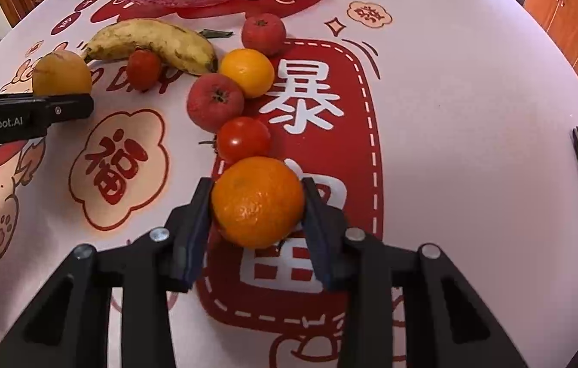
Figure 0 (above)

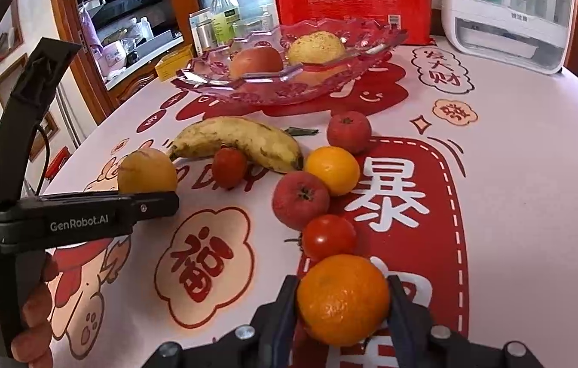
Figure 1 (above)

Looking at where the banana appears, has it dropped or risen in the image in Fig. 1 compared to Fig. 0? Dropped.
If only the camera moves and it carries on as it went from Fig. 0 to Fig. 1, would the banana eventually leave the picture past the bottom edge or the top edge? The bottom edge.
